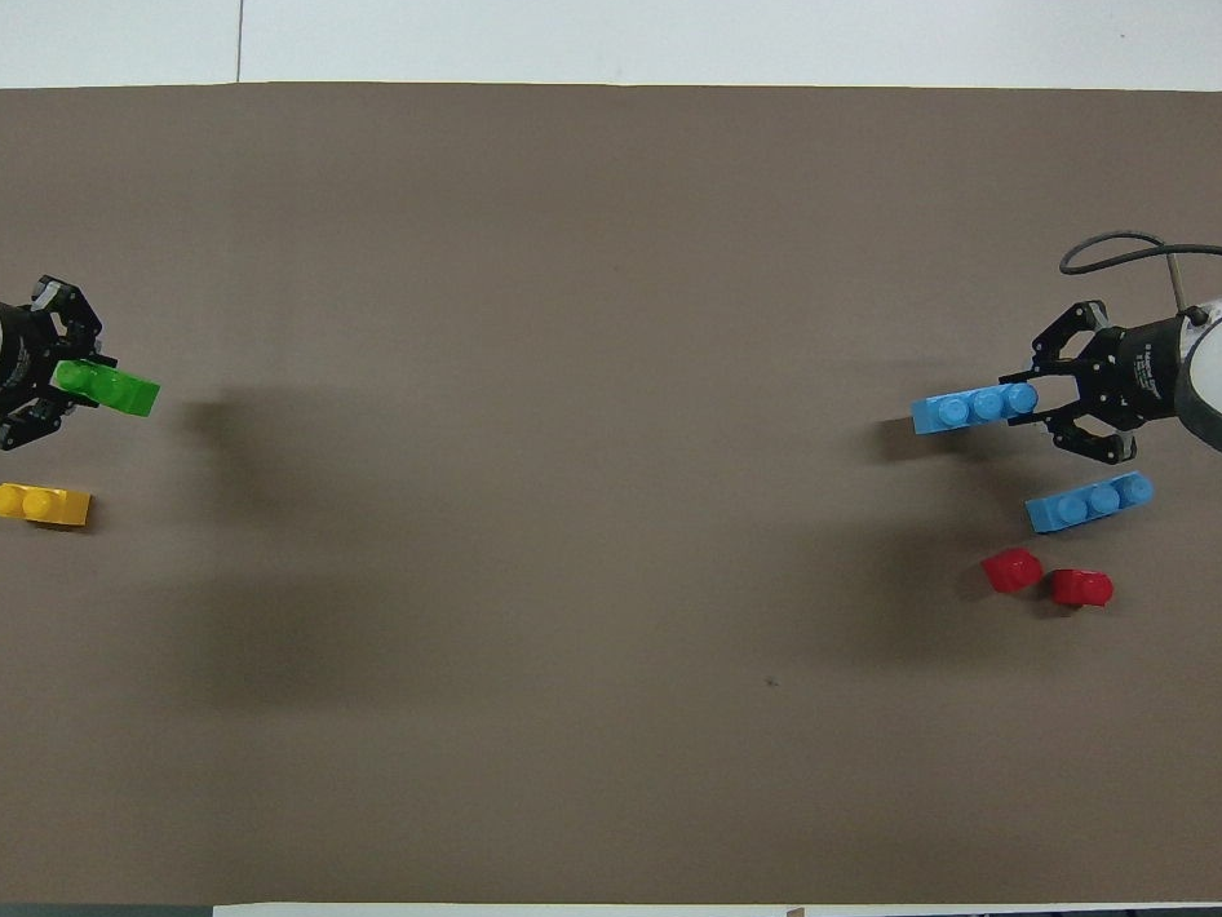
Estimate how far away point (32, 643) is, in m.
0.84
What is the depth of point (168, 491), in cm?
84.9
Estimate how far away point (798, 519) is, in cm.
85.2
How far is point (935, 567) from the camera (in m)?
0.84
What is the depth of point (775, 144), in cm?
89.2
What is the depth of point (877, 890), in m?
0.81
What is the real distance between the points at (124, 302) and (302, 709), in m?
0.44
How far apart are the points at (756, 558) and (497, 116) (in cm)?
51.0
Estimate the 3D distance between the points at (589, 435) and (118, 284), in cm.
49.2
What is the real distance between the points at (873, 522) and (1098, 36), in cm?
55.8
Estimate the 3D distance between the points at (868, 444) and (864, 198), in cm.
25.1
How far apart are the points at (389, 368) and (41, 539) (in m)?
0.37
